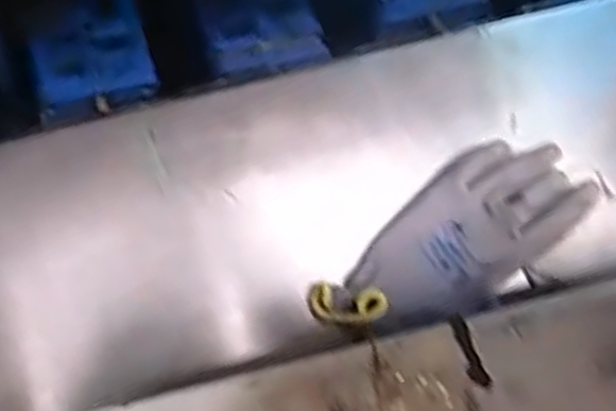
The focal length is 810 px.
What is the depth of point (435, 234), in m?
0.547
